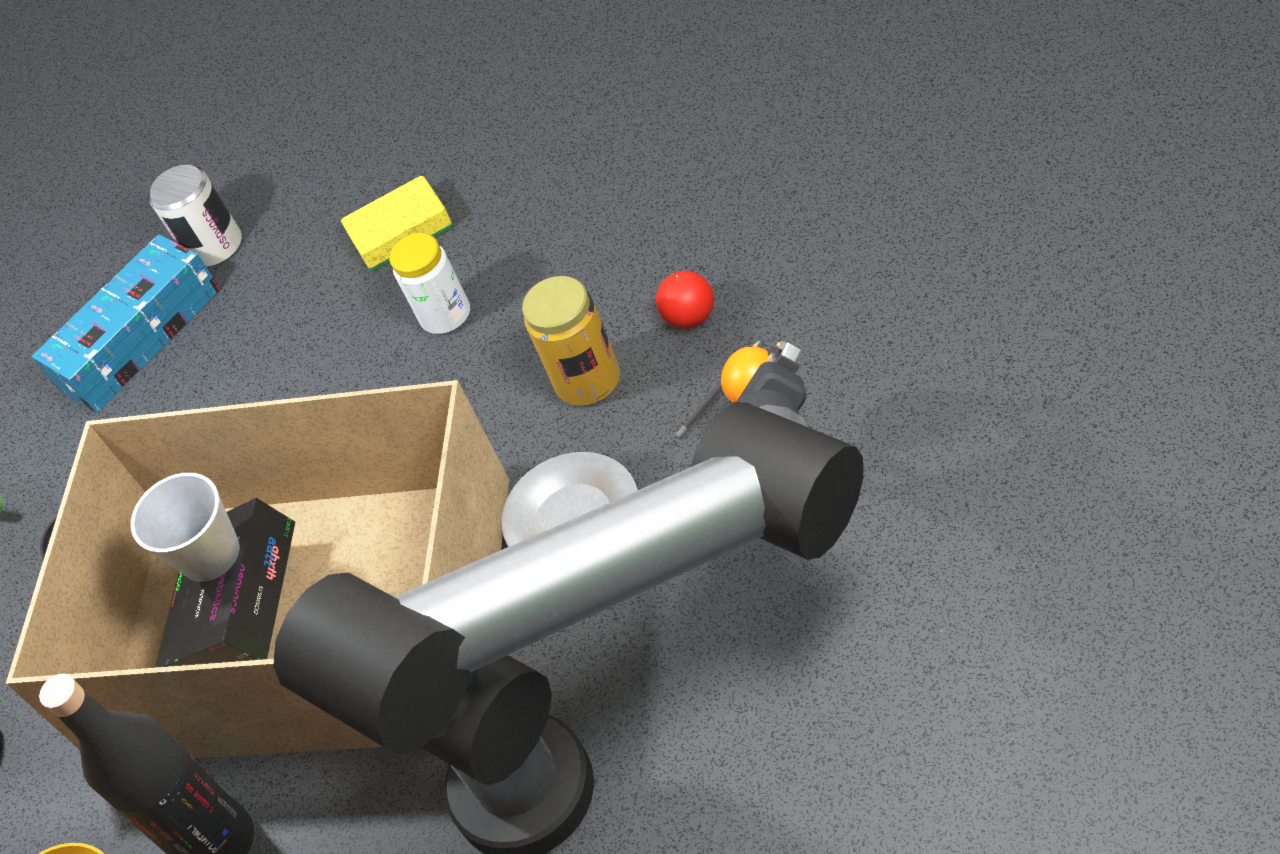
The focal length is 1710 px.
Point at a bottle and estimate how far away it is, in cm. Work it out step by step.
Location: (149, 776)
Edges: (111, 804), (174, 739)
Apparent size = √((174 - 111)² + (804 - 739)²) = 91 px
Real size ≈ 7.4 cm
Depth = focal length · real size / apparent size = 1710 · 7.4 / 91 = 139.1 cm
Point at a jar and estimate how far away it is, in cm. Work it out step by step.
Location: (429, 283)
Edges: (406, 236), (452, 329)
Apparent size = √((452 - 406)² + (329 - 236)²) = 104 px
Real size ≈ 11.8 cm
Depth = focal length · real size / apparent size = 1710 · 11.8 / 104 = 194.0 cm
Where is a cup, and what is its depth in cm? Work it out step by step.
Location: (183, 520)
Edges: (146, 493), (237, 555)
Apparent size = √((237 - 146)² + (555 - 493)²) = 110 px
Real size ≈ 10.6 cm
Depth = focal length · real size / apparent size = 1710 · 10.6 / 110 = 164.8 cm
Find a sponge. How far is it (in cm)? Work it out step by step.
Location: (396, 221)
Edges: (355, 246), (439, 200)
Apparent size = √((439 - 355)² + (246 - 200)²) = 96 px
Real size ≈ 11.3 cm
Depth = focal length · real size / apparent size = 1710 · 11.3 / 96 = 201.3 cm
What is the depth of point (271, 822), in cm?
160.9
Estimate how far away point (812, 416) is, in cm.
174.1
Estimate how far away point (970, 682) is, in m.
1.52
